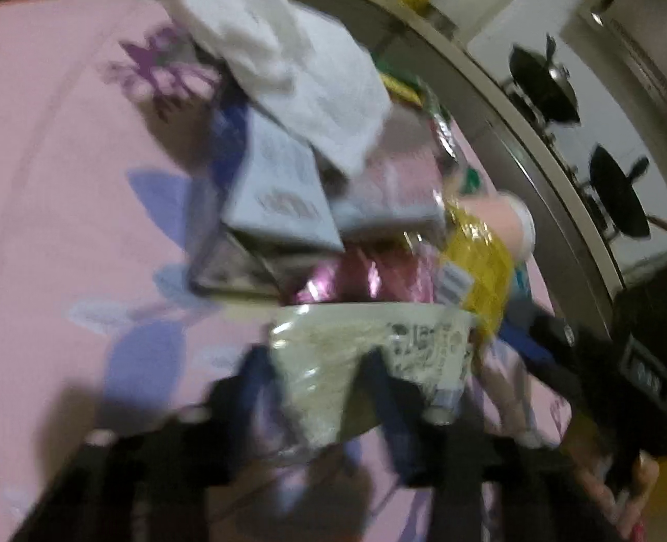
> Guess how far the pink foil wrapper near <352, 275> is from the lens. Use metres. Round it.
Approximately 0.13 metres.
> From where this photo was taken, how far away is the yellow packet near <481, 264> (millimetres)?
About 173 millimetres from the camera.
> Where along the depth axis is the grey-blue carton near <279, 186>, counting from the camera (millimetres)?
Maybe 113 millimetres.
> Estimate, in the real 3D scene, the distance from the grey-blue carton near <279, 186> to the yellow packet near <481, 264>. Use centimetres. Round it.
That's roughly 12 centimetres.
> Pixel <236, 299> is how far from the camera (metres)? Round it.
0.14 metres or so.
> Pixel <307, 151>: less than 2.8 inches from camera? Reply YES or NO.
NO
